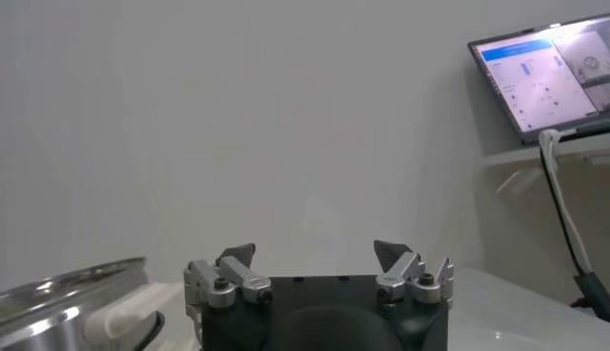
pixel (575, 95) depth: 0.615 meters
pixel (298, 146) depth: 0.664 meters
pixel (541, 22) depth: 0.720 meters
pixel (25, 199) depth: 0.623 meters
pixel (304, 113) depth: 0.666 meters
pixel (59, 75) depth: 0.633 meters
